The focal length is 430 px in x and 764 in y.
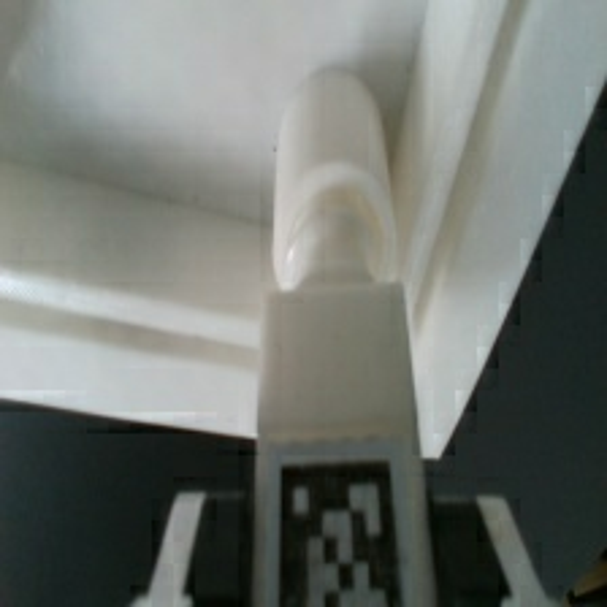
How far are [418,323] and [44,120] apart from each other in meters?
0.116

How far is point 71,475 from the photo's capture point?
0.675ft

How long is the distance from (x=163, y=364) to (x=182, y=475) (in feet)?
0.288

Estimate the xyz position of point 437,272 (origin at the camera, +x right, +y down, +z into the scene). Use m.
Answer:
(0.037, -0.004, 0.122)

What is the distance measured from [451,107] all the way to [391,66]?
0.027 meters

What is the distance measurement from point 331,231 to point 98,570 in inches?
8.75

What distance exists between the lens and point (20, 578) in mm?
249

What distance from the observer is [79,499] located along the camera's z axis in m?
0.215

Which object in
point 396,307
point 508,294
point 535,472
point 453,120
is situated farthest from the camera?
point 535,472

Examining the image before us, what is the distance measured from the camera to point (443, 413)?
147mm

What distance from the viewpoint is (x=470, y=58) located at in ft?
0.318

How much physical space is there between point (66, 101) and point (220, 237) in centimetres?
4.8

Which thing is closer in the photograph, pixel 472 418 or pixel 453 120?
pixel 453 120

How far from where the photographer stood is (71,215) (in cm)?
12.6

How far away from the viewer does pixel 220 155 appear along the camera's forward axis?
0.133 meters

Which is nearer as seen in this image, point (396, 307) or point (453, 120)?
point (396, 307)

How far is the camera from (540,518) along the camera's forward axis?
0.777 feet

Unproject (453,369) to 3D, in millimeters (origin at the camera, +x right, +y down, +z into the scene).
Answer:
(47, 13, 138)

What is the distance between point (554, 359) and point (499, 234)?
87 mm

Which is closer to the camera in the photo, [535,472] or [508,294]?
[508,294]

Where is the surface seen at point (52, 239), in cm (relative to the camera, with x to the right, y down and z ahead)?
(-7.2, -0.9, 12.1)

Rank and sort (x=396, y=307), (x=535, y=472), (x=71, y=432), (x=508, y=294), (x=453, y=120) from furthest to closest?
(x=535, y=472) → (x=71, y=432) → (x=508, y=294) → (x=453, y=120) → (x=396, y=307)

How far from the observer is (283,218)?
0.097m
